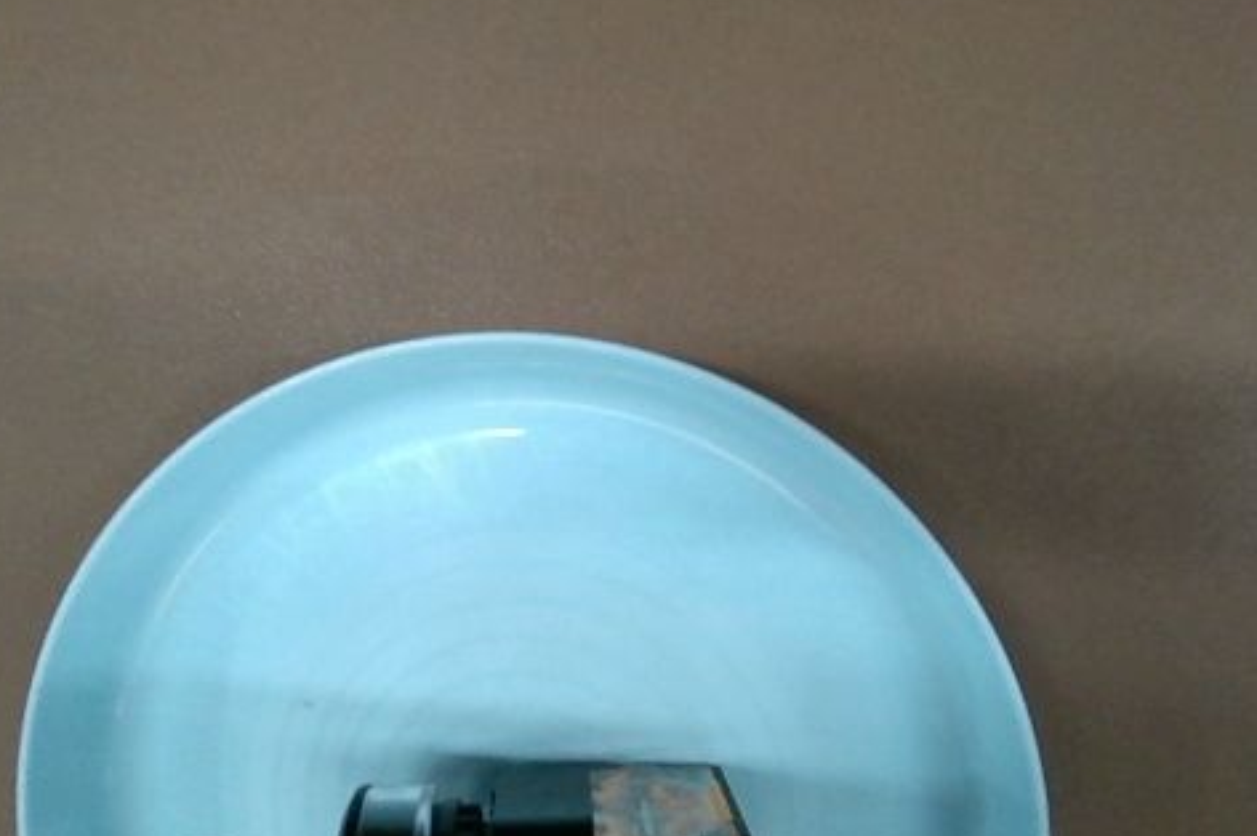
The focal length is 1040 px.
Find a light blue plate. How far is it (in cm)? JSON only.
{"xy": [451, 552], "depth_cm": 19.0}
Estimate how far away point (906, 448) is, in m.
0.186
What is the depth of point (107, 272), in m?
0.197
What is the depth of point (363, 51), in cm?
18.6
